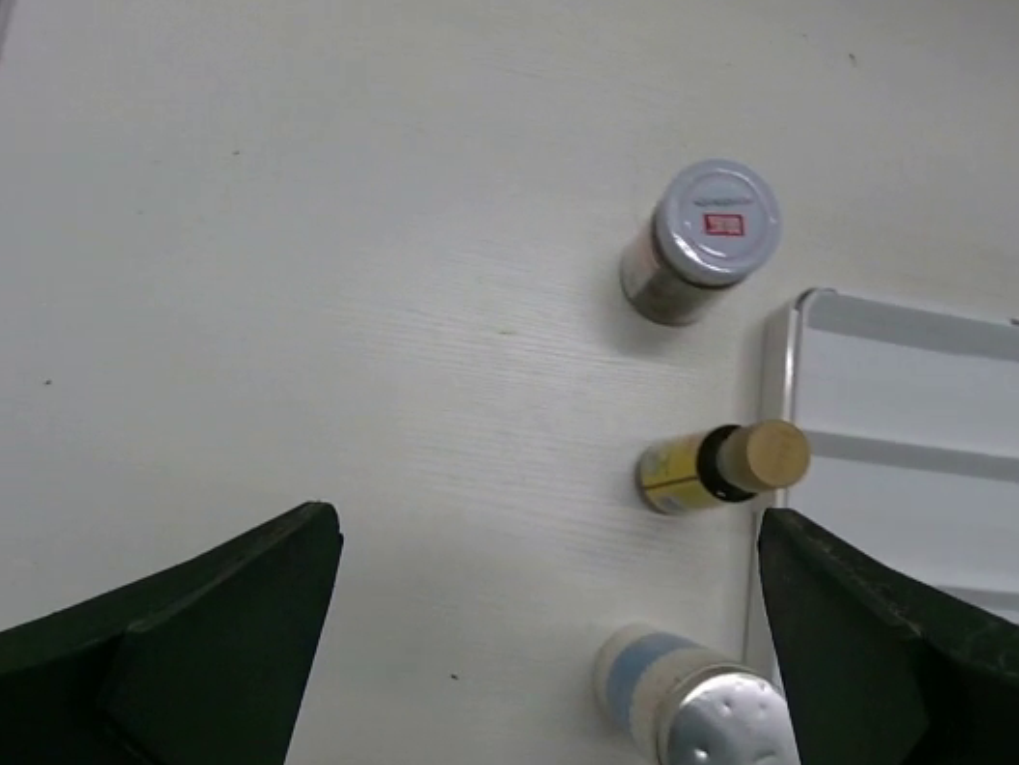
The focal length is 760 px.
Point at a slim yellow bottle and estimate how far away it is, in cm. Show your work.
Location: (726, 464)
Endpoints: (716, 429), (731, 503)
Size in the image = √((731 − 716)² + (503 − 429)²) = 76 px
Real size ≈ 3.5 cm
Depth = focal length × real size ÷ size in the image = 760 × 3.5 ÷ 76 = 35.0 cm
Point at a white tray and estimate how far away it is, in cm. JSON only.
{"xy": [1004, 460], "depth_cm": 48.1}
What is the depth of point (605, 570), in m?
0.440
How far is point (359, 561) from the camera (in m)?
0.418
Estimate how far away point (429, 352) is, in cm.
43.8
